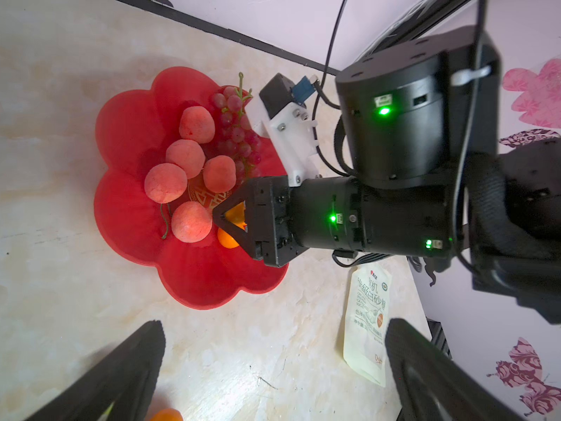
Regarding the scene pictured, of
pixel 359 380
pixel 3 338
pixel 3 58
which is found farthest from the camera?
pixel 359 380

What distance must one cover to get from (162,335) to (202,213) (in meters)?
0.156

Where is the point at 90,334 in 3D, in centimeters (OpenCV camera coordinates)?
(-16.3, 9.9, 19.9)

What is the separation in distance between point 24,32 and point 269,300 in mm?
376

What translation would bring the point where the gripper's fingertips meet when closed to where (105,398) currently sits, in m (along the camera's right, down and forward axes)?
(-0.048, 0.004, -0.027)

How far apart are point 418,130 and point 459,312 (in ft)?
2.499

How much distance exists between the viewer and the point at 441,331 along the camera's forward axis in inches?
27.63

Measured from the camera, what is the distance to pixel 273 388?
1.003 ft

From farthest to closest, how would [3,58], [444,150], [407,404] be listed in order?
1. [3,58]
2. [444,150]
3. [407,404]

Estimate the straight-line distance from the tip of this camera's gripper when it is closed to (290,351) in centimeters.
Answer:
27.6

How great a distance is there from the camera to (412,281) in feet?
2.135

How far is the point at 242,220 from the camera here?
25.8cm

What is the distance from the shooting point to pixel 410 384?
0.085 meters

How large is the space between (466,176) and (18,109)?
0.339m

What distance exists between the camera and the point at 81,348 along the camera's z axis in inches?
7.62

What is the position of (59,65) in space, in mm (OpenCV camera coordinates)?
(-220, -135, 219)

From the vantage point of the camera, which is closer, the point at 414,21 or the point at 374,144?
the point at 374,144

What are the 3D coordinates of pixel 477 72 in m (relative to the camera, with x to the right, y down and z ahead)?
(0.084, -0.055, 0.100)

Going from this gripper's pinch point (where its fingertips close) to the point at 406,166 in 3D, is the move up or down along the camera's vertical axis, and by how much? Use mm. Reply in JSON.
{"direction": "up", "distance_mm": 69}

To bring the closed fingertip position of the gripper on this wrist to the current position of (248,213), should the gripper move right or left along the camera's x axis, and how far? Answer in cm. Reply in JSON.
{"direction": "left", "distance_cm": 2.3}

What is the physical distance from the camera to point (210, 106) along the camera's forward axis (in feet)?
0.926

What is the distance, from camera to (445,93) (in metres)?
0.109

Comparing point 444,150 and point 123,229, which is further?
point 123,229

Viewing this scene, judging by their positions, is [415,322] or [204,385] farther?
[415,322]

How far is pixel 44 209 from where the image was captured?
0.634ft

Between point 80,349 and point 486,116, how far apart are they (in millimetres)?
311

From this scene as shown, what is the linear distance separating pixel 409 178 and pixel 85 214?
265mm
